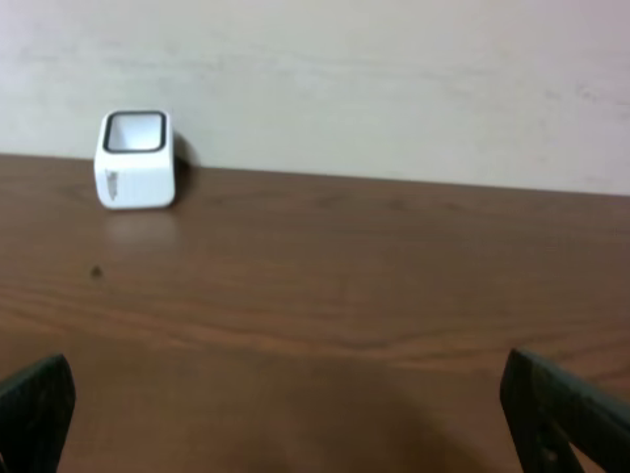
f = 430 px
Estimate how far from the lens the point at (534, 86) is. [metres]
0.528

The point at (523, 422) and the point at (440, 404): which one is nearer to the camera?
point at (523, 422)

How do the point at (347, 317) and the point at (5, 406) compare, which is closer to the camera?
point at (5, 406)

